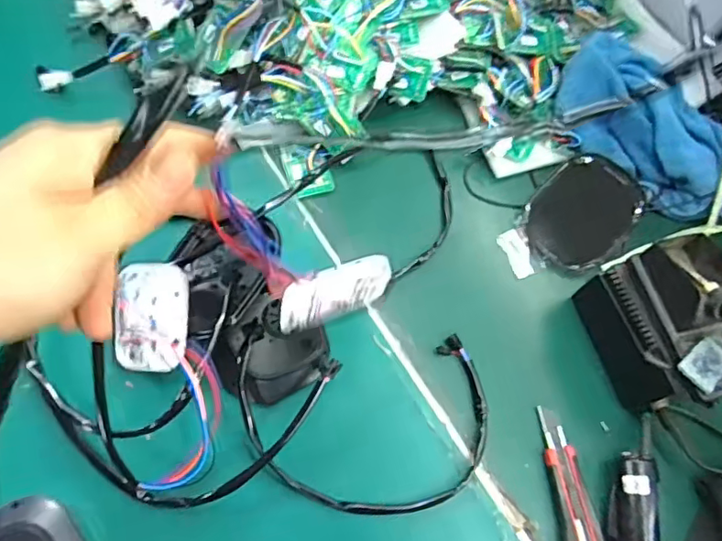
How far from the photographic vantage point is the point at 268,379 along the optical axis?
562 millimetres

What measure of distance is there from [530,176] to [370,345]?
1.013ft

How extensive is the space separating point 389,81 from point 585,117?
23.7 centimetres

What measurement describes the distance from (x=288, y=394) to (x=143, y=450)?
5.88 inches

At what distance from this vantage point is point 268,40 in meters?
0.63

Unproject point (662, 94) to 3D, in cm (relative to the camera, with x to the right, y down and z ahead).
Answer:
(33.8, -19.6, 66.0)

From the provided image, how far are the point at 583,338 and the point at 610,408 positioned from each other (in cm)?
8.3

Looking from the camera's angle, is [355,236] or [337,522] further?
[355,236]

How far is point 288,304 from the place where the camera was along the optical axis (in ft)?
1.69

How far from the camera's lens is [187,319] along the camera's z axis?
0.54 meters

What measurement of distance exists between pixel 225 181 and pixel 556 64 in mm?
446

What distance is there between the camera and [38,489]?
1.699 ft

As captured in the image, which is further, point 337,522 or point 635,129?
point 635,129

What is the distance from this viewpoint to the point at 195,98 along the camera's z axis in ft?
2.11

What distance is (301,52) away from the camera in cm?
65.4

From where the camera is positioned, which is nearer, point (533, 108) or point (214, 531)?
point (214, 531)

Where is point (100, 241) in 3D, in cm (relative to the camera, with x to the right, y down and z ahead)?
(-9.1, -1.0, 19.1)

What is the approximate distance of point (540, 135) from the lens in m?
0.71

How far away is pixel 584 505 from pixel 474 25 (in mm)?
577

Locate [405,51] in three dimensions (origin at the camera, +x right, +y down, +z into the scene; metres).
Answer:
(0.053, -0.267, 0.703)

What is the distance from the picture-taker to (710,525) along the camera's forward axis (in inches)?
22.36
